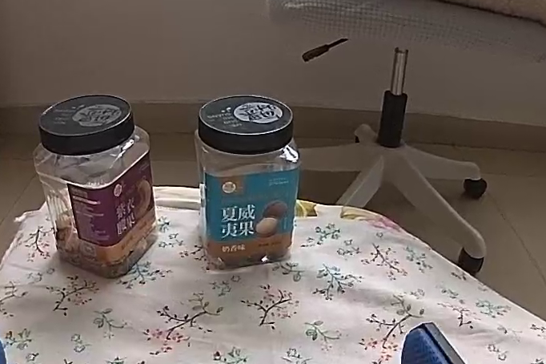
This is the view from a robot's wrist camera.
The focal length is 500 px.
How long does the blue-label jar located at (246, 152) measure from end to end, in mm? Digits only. 173
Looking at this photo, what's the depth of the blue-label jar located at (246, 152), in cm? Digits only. 44.9
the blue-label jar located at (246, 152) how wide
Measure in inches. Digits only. 3.7
